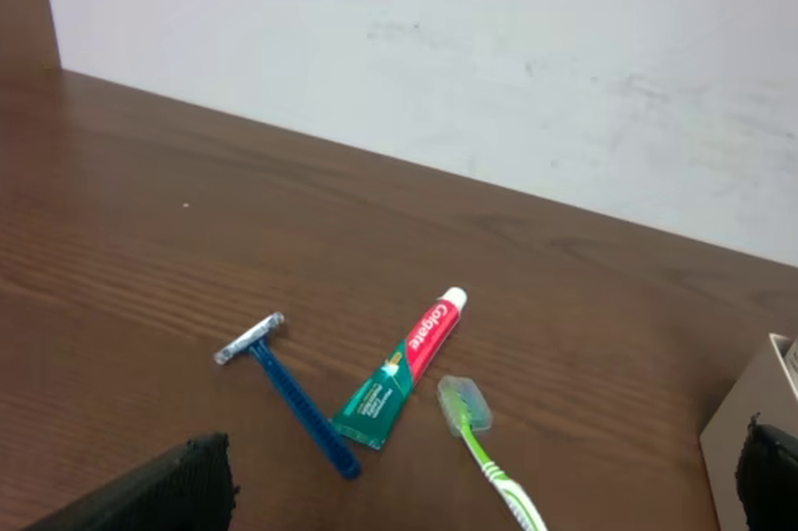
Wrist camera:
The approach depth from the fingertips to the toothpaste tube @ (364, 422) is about 6.1 inches.
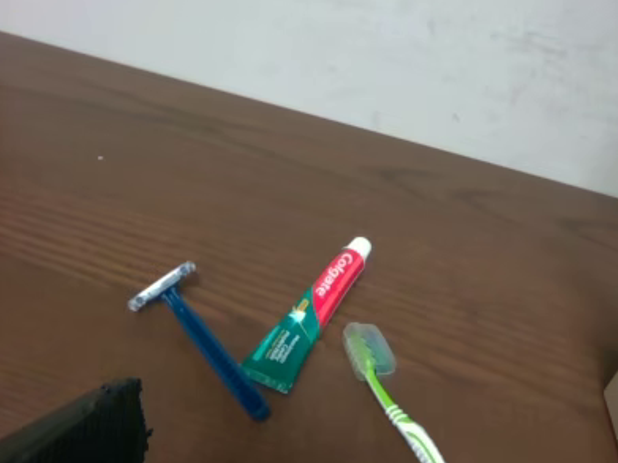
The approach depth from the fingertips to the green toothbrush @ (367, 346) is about 7.0 inches.
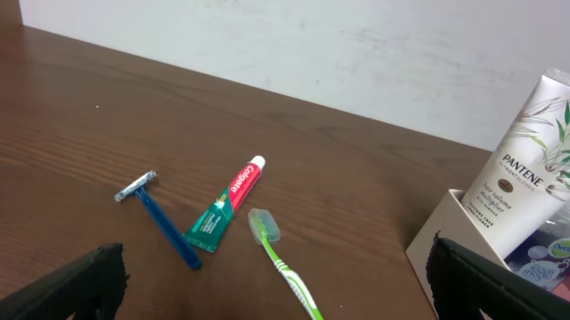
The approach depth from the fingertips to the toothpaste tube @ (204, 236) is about 6.0 inches.
